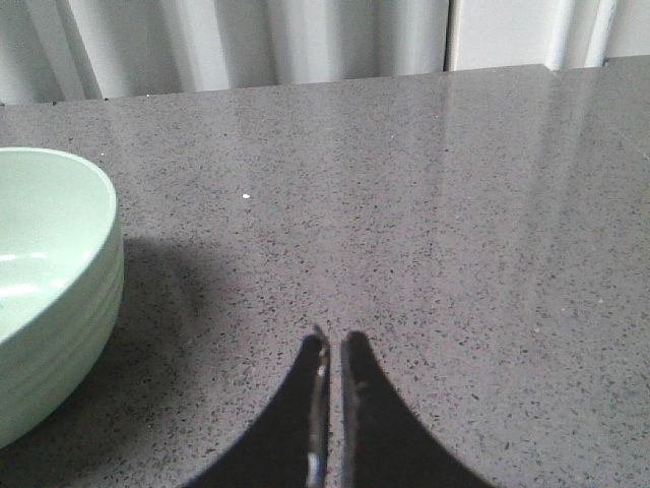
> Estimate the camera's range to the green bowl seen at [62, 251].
12.5 inches
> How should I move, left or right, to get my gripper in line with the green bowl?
left
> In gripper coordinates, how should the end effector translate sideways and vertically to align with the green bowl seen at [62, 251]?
left by 6.6 inches, then down by 2.0 inches
